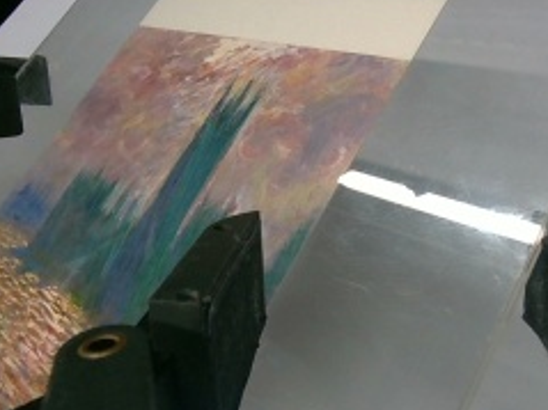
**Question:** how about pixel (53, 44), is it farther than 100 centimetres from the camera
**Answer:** no

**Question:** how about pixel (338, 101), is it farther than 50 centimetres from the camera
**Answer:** no

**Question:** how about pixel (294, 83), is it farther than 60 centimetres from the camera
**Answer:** no

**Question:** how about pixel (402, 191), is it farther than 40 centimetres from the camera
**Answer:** no

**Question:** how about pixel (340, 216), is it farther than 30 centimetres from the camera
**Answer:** no

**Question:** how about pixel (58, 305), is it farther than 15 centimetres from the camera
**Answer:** yes

